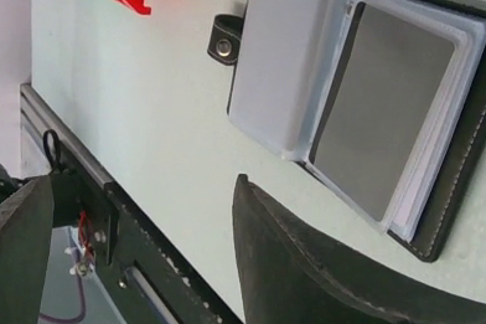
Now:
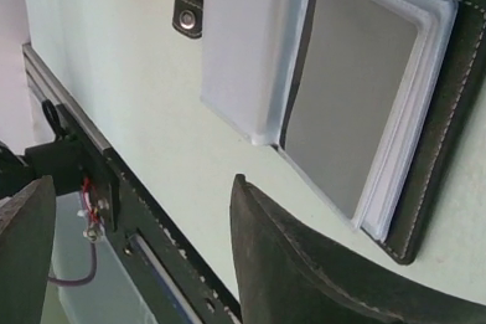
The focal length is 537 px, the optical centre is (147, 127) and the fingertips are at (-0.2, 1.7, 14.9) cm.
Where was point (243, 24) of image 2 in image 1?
[283, 48]
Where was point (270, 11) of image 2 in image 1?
[312, 36]
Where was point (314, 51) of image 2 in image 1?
[350, 73]
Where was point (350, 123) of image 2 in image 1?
[383, 133]
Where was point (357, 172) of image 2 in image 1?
[388, 177]
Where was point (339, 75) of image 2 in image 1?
[375, 91]
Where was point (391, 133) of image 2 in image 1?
[424, 140]
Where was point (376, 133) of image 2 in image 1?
[409, 140]
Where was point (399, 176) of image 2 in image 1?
[429, 179]
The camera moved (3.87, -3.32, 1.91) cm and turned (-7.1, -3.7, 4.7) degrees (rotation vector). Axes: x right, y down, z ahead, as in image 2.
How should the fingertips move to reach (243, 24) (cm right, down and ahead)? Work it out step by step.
Match in image 1: (283, 48)
Lens distortion: small
Without the rotation = (283, 48) rotated by (7.1, 3.7, -4.7) degrees = (315, -37)
Disparity in x = 315 - 243 = 72 px
Pixels from centre = 315 - 147 = 168 px
Depth = (focal length * move right - pixels from centre * move ahead) / disparity = (537 * 3.87 - 168 * 1.91) / 72 = (2078.19 - 320.88) / 72 = 1757.31 / 72 = 24.4 cm
Right of the camera = (x - centre x) * depth / focal length = (243 - 147) * 24.4 / 537 = 4.4 cm
Down from the camera = (y - centre y) * depth / focal length = (24 - 127) * 24.4 / 537 = -4.7 cm
Offset = (right, down, depth) - fingertips = (4.4, -4.7, 24.4) - (-0.2, 1.7, 14.9) = (4.6, -6.4, 9.5) cm
Between the fingers? no
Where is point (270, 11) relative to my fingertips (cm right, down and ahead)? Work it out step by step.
Match in image 1: (312, 36)
Lens distortion: small
Without the rotation = (312, 36) rotated by (7.1, 3.7, -4.7) degrees = (345, -53)
Disparity in x = 345 - 270 = 75 px
Pixels from centre = 345 - 147 = 198 px
Depth = (focal length * move right - pixels from centre * move ahead) / disparity = (537 * 3.87 - 198 * 1.91) / 75 = (2078.19 - 378.18) / 75 = 1700.01 / 75 = 22.7 cm
Right of the camera = (x - centre x) * depth / focal length = (270 - 147) * 22.7 / 537 = 5.2 cm
Down from the camera = (y - centre y) * depth / focal length = (11 - 127) * 22.7 / 537 = -4.9 cm
Offset = (right, down, depth) - fingertips = (5.2, -4.9, 22.7) - (-0.2, 1.7, 14.9) = (5.4, -6.6, 7.8) cm
Between the fingers? no
